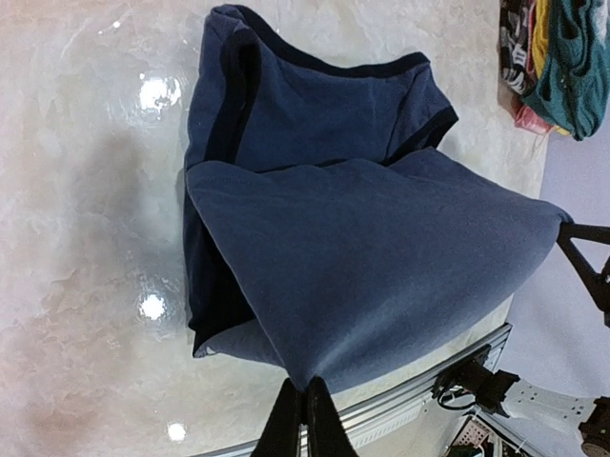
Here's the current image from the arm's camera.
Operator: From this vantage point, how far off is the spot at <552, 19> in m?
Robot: 0.292 m
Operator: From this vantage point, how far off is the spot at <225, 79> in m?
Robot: 0.214 m
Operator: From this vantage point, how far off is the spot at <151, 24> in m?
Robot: 0.188 m
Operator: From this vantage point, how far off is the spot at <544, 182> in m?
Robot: 0.561 m
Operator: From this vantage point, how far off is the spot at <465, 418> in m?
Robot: 0.770 m
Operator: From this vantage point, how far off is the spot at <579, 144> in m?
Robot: 0.499 m
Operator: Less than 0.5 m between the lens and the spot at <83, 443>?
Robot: Yes
